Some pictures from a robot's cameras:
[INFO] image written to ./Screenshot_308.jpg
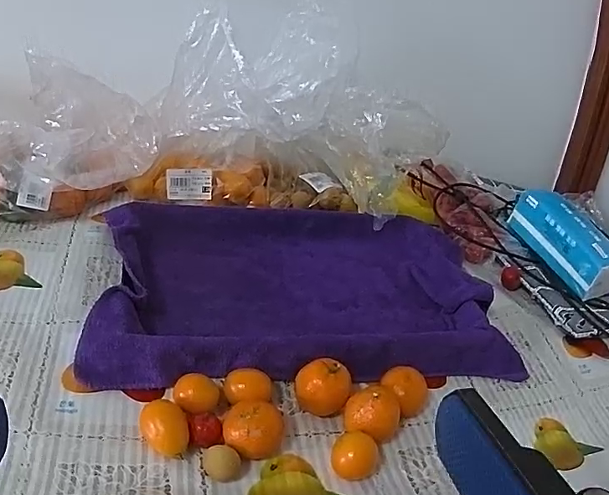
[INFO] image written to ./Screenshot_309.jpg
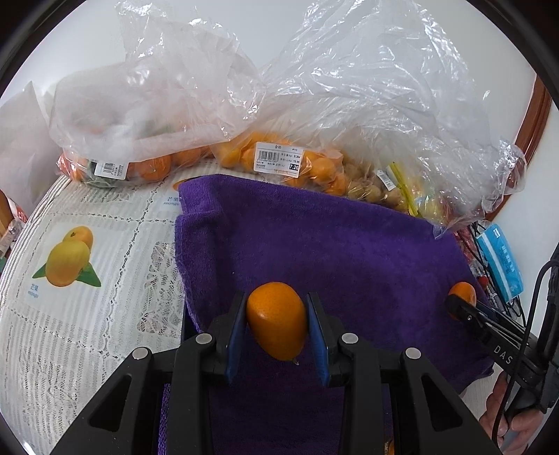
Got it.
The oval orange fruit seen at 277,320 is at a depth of 10 centimeters.
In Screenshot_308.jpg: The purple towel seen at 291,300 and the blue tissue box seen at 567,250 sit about 36 centimeters from each other.
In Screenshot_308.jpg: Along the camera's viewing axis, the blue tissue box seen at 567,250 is 58 centimeters out.
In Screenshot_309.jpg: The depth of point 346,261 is 20 centimeters.
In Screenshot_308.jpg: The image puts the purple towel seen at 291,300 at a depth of 49 centimeters.
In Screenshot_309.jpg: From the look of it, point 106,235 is 15 centimeters from the camera.
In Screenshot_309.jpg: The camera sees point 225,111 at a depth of 12 centimeters.
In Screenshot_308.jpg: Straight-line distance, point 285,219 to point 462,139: 38 centimeters.
